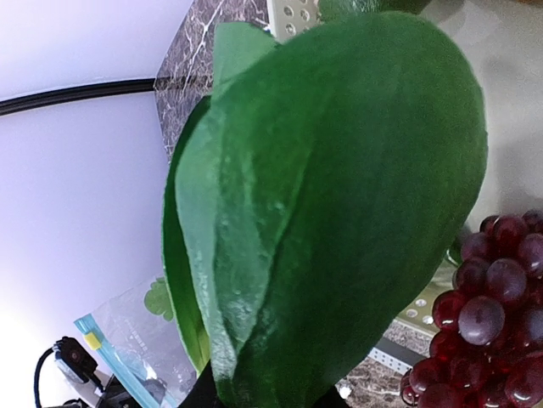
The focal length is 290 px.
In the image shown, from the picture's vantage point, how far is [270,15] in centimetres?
17.6

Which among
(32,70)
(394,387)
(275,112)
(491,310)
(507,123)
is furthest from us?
(32,70)

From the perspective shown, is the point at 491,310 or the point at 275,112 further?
the point at 491,310

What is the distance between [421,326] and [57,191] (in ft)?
2.526

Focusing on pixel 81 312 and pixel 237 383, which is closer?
pixel 237 383

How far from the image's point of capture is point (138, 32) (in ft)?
1.697

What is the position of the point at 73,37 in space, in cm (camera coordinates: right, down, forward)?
(-39.4, -34.4, 44.4)

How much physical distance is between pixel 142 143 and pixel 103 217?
0.746ft

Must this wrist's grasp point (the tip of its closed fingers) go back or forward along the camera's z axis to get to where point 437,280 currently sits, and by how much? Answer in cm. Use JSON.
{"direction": "forward", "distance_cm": 10.5}

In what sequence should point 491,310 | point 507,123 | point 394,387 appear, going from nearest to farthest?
point 491,310 < point 507,123 < point 394,387

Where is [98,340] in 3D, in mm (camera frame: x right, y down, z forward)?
(-117, 96, 169)

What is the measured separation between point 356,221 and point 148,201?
0.745 meters

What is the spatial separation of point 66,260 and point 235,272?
73.2cm

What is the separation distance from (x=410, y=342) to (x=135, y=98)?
0.842 metres

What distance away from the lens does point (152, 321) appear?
0.187 m

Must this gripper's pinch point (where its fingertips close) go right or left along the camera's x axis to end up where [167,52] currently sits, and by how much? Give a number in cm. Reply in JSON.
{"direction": "left", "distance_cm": 22.3}

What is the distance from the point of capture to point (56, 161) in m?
0.608

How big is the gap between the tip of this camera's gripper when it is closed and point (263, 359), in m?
0.045

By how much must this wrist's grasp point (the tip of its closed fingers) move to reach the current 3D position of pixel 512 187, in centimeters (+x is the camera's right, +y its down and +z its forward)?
(16.0, -6.3, 4.7)

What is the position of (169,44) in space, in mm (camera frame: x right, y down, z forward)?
(-228, -384, 604)

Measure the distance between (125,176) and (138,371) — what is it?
2.057ft

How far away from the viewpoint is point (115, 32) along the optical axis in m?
0.490

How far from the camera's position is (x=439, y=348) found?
11.2cm

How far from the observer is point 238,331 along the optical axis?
53 mm

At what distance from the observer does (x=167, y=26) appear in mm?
531

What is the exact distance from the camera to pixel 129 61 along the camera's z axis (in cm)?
61.6

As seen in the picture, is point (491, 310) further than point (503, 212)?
No
